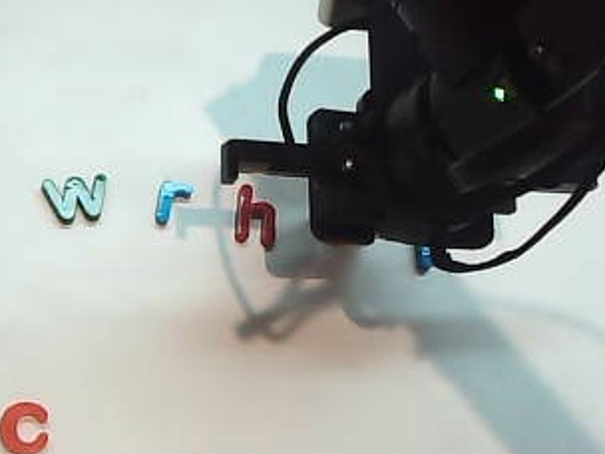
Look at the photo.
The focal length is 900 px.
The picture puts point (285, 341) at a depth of 45.1 centimeters.
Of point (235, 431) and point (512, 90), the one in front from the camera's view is point (512, 90).
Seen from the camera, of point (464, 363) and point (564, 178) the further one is point (464, 363).
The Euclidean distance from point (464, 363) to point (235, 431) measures 12.8 centimeters.
